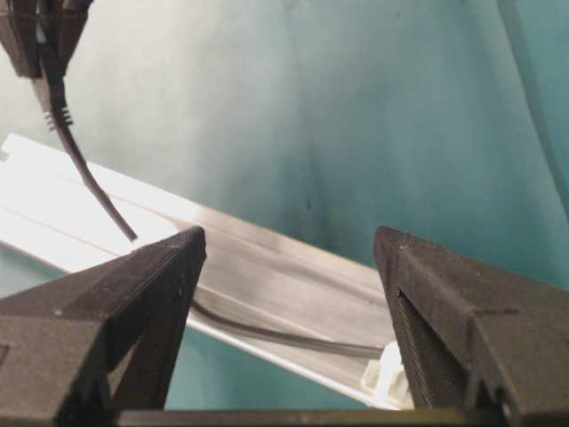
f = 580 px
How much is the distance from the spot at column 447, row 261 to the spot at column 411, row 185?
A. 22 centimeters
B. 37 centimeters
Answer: A. 22 centimeters
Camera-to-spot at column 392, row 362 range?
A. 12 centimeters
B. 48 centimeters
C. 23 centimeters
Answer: C. 23 centimeters
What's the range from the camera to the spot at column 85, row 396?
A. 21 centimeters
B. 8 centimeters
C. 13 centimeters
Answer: B. 8 centimeters
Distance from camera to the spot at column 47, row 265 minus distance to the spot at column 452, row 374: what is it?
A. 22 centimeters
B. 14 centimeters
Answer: A. 22 centimeters
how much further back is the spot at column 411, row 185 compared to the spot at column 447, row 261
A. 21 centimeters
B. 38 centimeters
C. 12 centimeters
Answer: A. 21 centimeters
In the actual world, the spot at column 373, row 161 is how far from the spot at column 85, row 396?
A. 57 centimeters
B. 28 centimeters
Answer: B. 28 centimeters
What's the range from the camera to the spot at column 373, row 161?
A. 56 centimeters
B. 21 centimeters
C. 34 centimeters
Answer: C. 34 centimeters
